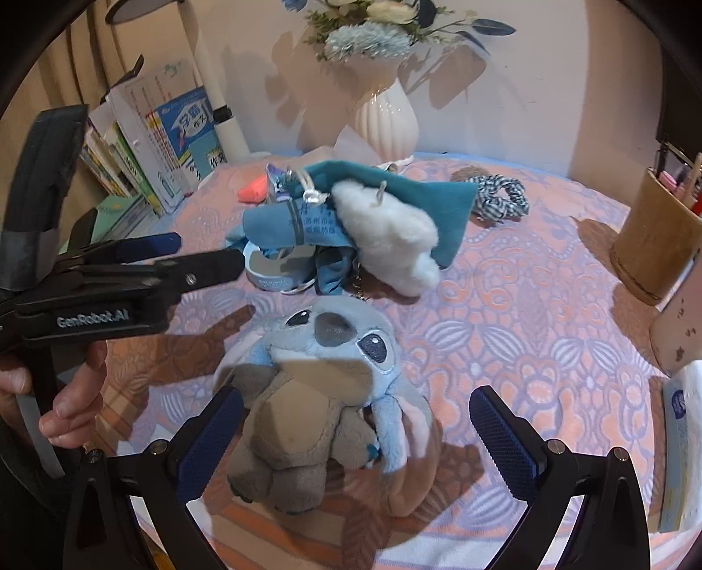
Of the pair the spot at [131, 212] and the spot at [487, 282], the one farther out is the spot at [131, 212].
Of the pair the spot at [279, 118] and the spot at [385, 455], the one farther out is the spot at [279, 118].
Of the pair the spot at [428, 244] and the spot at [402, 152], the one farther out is the spot at [402, 152].
